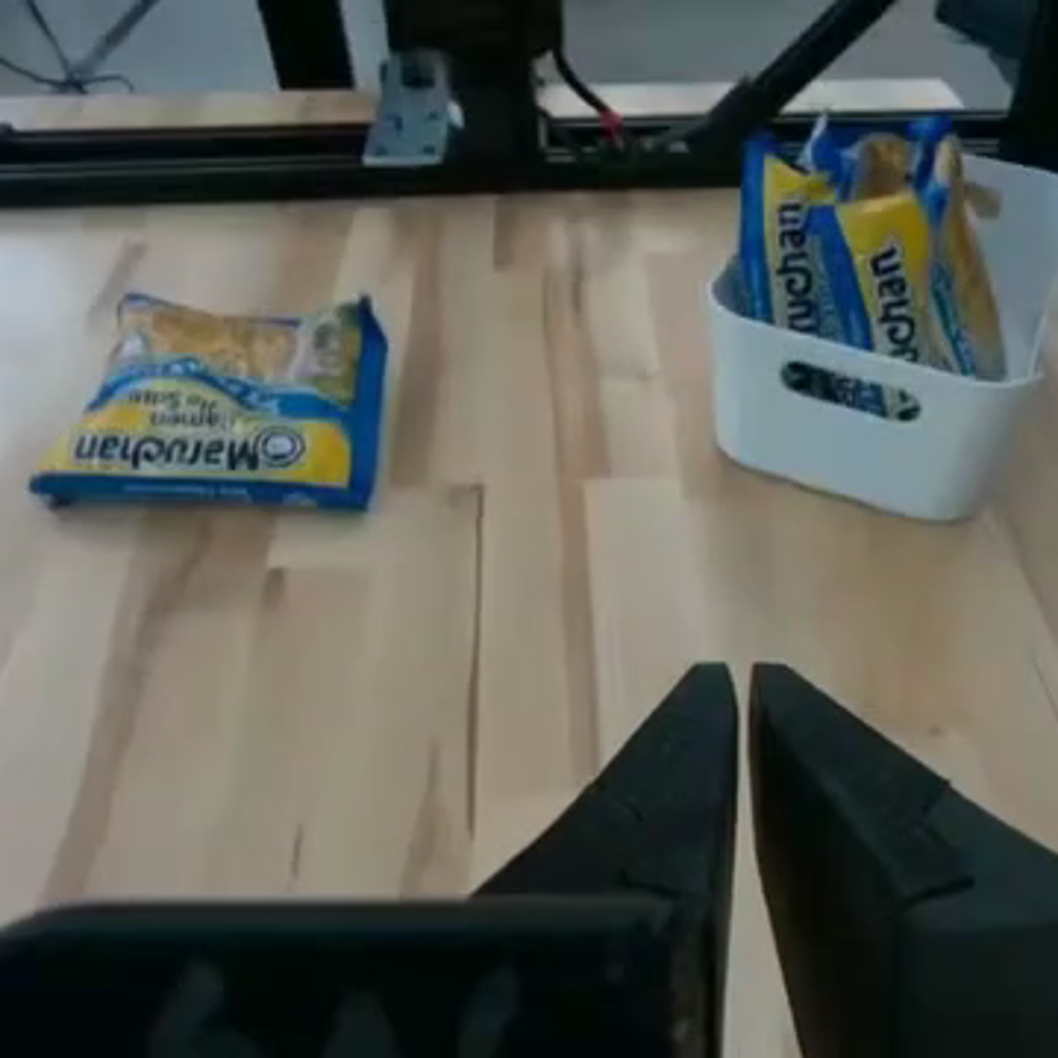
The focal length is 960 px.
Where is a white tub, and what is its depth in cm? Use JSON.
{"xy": [900, 371], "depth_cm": 36.2}
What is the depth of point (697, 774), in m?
0.076
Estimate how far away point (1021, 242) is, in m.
0.476
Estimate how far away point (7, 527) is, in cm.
39.8
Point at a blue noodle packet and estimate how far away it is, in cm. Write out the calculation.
Location: (213, 404)
Endpoints: (91, 398), (382, 404)
Span in the image = √((382 - 91)² + (404 - 398)²) = 291 px
Real span ≈ 12.1 cm
Distance from the camera = focal length · real span / span in the image = 960 · 12.1 / 291 = 39.9 cm
